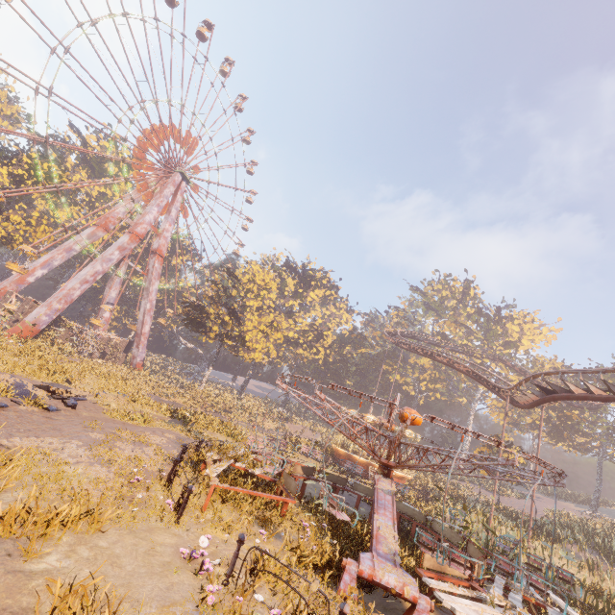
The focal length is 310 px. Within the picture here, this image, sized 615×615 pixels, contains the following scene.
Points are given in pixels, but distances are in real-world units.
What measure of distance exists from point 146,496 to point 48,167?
146 ft

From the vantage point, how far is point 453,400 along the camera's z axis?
6400cm

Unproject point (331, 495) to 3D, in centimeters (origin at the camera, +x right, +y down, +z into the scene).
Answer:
(55, 436, 713)

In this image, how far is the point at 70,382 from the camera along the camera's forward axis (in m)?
18.8

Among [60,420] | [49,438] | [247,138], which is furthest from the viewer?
[247,138]

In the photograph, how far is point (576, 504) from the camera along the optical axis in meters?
44.6

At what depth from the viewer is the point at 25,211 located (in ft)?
173

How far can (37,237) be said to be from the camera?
3822cm

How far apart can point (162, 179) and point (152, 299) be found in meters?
17.5

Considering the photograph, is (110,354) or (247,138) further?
(247,138)

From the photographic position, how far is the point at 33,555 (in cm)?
421

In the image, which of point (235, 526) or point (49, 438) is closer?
point (235, 526)

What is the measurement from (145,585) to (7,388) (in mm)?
12718

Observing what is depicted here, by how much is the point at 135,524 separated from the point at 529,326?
66.5 meters

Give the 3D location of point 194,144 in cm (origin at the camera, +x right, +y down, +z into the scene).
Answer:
(-1667, -2405, 4541)

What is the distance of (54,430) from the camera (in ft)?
33.4

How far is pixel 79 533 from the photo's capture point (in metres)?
5.12

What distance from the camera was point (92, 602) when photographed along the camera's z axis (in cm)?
380

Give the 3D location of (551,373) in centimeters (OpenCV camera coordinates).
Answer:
(1297, 351, 1638)

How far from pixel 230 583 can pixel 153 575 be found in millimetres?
1345

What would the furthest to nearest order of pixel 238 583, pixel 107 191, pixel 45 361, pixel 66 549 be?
pixel 107 191 > pixel 45 361 > pixel 238 583 > pixel 66 549

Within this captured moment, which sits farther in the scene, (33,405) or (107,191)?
(107,191)

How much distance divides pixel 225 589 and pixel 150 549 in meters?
1.50
